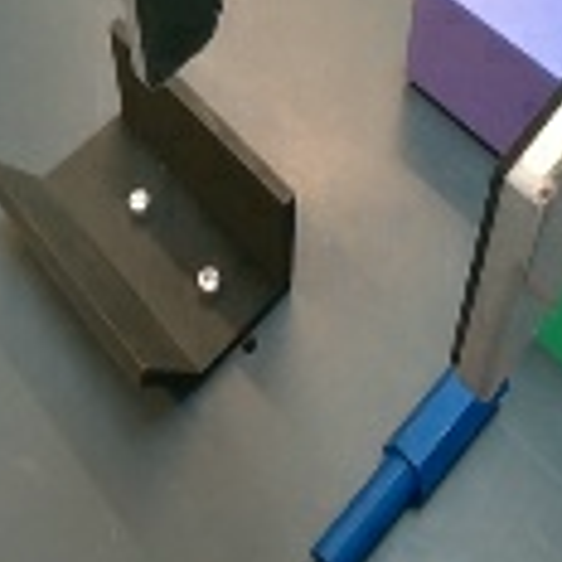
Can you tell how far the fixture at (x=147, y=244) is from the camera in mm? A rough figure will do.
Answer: I'd say 357 millimeters.
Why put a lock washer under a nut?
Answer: It helps keep the nut from working loose under vibration.
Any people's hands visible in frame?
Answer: No, none visible.
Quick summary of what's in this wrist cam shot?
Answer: A dark angled bracket with two shiny screws sits on a grey surface, with a gripper finger holding or touching a blue part at right and purple and green objects at the right edge.
